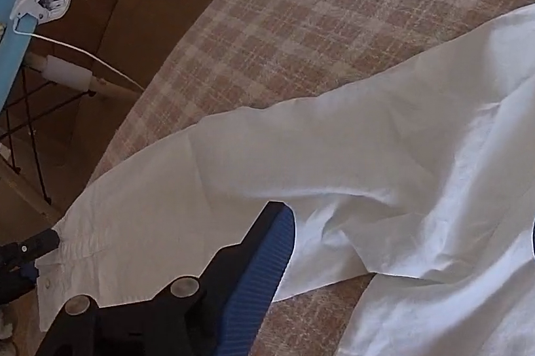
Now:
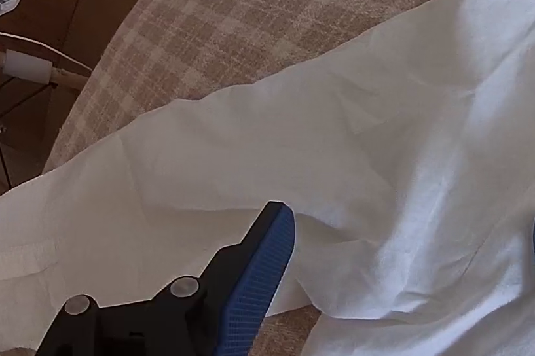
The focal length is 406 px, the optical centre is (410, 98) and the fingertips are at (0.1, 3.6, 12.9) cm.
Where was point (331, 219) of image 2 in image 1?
[386, 199]
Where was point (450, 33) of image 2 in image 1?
[480, 60]
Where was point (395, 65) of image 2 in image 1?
[435, 85]
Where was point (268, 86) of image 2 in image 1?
[329, 99]
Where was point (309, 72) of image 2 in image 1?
[364, 89]
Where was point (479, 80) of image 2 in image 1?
[503, 95]
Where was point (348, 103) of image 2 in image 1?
[397, 114]
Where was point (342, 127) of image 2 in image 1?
[392, 132]
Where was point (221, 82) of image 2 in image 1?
[283, 95]
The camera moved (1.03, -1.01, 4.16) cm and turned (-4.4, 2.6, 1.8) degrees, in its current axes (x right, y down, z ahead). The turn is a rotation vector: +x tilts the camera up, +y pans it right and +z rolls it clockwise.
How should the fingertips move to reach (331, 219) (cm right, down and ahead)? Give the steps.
In image 1: (386, 199)
Lens distortion: small
With the camera's turn undone = (386, 199) rotated by (4.4, -2.6, -1.8) degrees = (371, 168)
Parallax in y = 168 - 219 = -51 px
Pixels from centre = 168 - 98 = 70 px
Depth = (focal length * move down - pixels from centre * move ahead) / parallax = (406 * (-1.01) - 70 * 4.16) / (-51) = (-410.06 - 291.2) / (-51) = -701.26 / (-51) = 13.8 cm
Right of the camera ≈ -2.8 cm
Down from the camera ≈ 4.3 cm
Offset = (right, down, depth) - fingertips = (-2.8, 4.3, 13.8) - (0.1, 3.6, 12.9) = (-2.9, 0.7, 0.9) cm
If I closed now, would that point be between the fingertips? maybe
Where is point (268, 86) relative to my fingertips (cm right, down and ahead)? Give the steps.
In image 1: (329, 99)
Lens distortion: too large to triangulate
Depth ≈ 17.6 cm
Right of the camera ≈ -6.4 cm
Down from the camera ≈ -0.6 cm
Offset = (right, down, depth) - fingertips = (-6.4, -0.6, 17.6) - (0.1, 3.6, 12.9) = (-6.5, -4.2, 4.7) cm
If I closed now, would that point be between the fingertips? no
